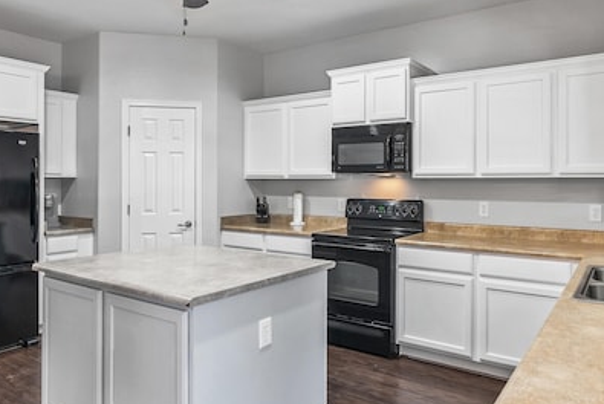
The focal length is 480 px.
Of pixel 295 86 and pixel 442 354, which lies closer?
pixel 442 354

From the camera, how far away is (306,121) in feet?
14.9

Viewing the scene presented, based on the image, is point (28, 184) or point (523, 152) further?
point (28, 184)

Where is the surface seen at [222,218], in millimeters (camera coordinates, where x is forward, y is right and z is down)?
(4889, -776, 147)

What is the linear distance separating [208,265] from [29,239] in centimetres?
229

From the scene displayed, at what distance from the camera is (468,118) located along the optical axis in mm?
3501

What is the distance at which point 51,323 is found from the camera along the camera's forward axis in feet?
8.51

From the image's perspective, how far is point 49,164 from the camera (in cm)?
458

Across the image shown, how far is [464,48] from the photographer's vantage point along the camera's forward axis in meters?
3.82

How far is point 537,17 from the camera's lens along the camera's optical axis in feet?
11.3

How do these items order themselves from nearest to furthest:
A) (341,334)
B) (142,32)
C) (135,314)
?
(135,314) → (341,334) → (142,32)

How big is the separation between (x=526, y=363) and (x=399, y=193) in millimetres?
3064

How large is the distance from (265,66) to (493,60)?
2539mm

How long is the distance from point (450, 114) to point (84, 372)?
285 cm

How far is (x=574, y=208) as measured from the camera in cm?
336

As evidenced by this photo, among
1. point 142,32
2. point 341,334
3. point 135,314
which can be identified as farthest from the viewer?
point 142,32

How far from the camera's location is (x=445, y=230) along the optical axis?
3954 millimetres

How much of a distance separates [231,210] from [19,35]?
102 inches

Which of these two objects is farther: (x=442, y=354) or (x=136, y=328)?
(x=442, y=354)

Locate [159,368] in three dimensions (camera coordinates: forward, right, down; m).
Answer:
(2.05, -0.57, 0.66)

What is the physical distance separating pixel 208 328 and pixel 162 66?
11.1 feet

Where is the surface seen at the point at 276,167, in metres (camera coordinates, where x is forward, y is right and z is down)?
(4.82, -0.25, -0.35)

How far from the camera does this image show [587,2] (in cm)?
323
